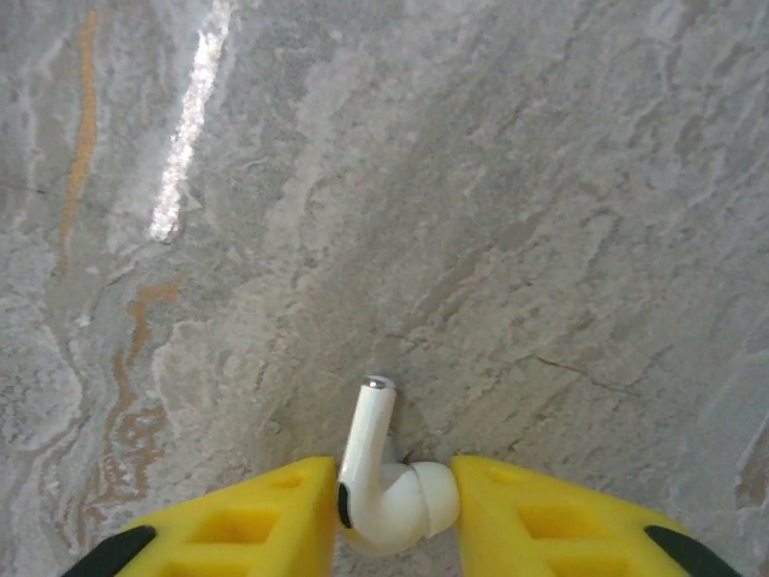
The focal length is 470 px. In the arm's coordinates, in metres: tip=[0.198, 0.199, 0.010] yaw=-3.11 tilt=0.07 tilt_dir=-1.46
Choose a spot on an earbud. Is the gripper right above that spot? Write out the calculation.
Earbud: at (391, 495)
Going straight down, the gripper lands at: (391, 466)
Gap right in the picture ≈ 0.000 m
Gap up in the picture ≈ 0.004 m
Picture right, in the arm's axes = (cos(yaw), sin(yaw)) = (cos(-3.11), sin(-3.11)) = (-1.000, -0.032)
Picture up, in the arm's axes = (-sin(yaw), cos(yaw)) = (0.032, -1.000)
Move = gap right * picture right + gap up * picture up = 0.000 * (-1.000, -0.032) + 0.004 * (0.032, -1.000) = (0.000, -0.004) m
New position = tip + move = (0.198, 0.199) + (0.000, -0.004) = (0.198, 0.195) m
Length of the move = sqrt(0.000^2 + (-0.004)^2) = 0.004 m
Lined up (within 0.02 m)? 0.004 < 0.02, so yes
